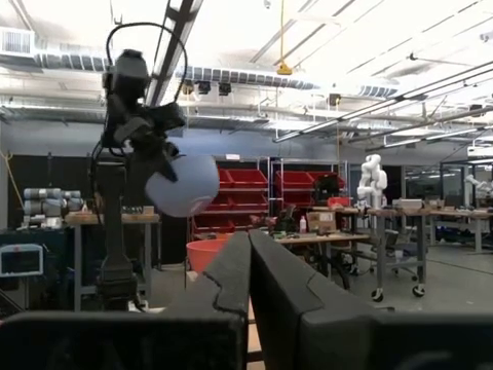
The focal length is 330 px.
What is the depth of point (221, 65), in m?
3.990
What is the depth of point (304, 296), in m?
0.064
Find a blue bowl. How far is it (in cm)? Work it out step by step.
Position in the image: (183, 185)
Opposite edges: (157, 207), (215, 164)
Size in pixels = √((215 − 157)² + (207 − 164)²) = 72 px
True size ≈ 13.8 cm
Depth = focal length × true size / size in pixels = 330 × 13.8 / 72 = 63.2 cm
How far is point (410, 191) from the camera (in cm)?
527.1
